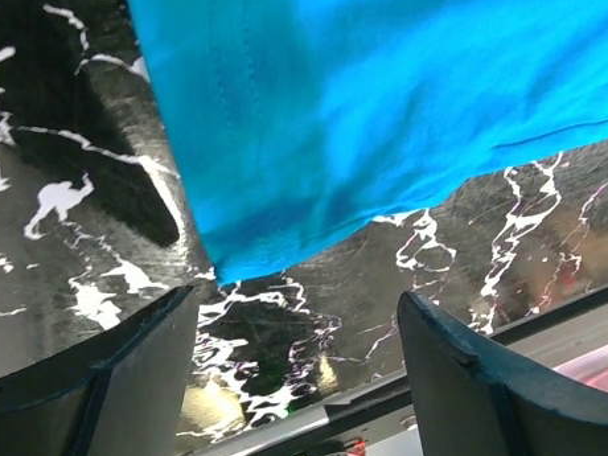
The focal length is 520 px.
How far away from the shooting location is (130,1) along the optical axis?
0.09m

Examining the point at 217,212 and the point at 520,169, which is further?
the point at 520,169

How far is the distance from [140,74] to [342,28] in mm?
43

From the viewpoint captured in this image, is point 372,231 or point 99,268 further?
point 372,231

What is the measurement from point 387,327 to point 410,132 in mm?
140

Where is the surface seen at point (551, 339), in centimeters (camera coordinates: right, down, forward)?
(18.9, 8.5, 39.0)

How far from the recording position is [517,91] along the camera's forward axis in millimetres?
144

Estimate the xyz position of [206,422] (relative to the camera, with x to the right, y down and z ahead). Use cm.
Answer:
(-5.1, 10.3, 27.1)

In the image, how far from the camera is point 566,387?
0.260ft

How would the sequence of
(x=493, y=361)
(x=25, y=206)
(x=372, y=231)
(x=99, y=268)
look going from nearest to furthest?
(x=493, y=361) < (x=25, y=206) < (x=99, y=268) < (x=372, y=231)

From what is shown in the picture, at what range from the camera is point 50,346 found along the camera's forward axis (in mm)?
166

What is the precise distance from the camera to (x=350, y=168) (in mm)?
143

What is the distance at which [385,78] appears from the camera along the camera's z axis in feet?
0.41

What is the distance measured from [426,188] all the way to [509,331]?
0.761 feet

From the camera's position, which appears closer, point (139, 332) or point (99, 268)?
point (139, 332)

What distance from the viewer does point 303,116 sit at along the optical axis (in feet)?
0.40

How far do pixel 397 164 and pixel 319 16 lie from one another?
0.05 m

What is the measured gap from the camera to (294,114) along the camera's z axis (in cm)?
12.1

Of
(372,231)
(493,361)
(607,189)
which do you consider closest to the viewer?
(493,361)

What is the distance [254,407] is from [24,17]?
235mm

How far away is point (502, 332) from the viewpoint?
0.34 meters

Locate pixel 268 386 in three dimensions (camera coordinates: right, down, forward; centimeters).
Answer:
(-1.8, 8.1, 26.3)

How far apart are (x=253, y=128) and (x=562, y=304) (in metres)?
0.29
